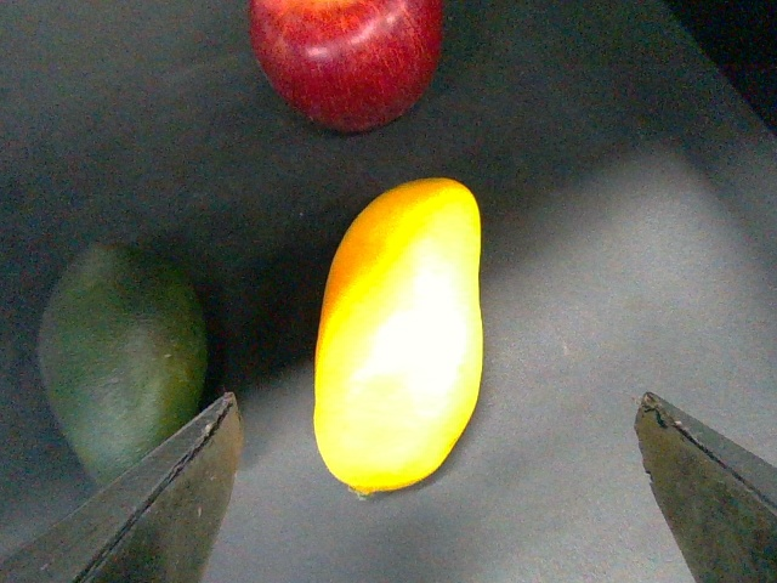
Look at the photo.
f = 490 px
[request] How wide do my fingers need to spread to hold the mango? Reply in plain English.
[reply] That'd be about 5.7 cm.
[request] Tell me the distance from the camera to the red apple. Reply in plain English.
[reply] It's roughly 17.3 cm from the lens.
[request] Estimate the distance from the camera to the green fruit. Reply in plain English.
[reply] Its depth is about 16.5 cm.
[request] The mango length? Reply in plain English.
[reply] Roughly 10.7 cm.
